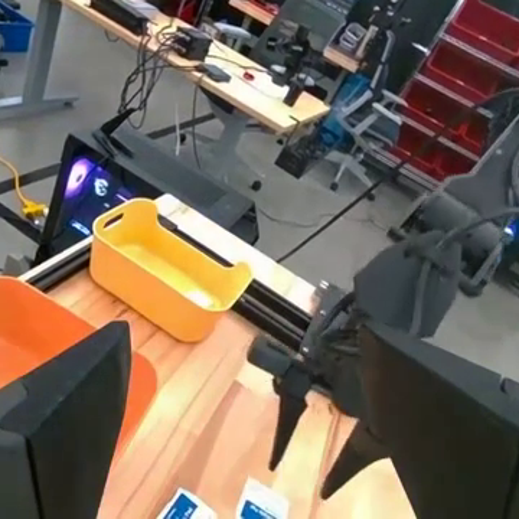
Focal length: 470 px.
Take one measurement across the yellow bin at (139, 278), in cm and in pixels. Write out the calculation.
True size ≈ 21.3 cm
Edge pixels: (94, 223), (225, 310)
Size in pixels = √((225 − 94)² + (310 − 223)²) = 157 px
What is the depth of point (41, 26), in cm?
256.6
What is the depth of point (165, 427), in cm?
49.3
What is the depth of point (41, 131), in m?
2.628
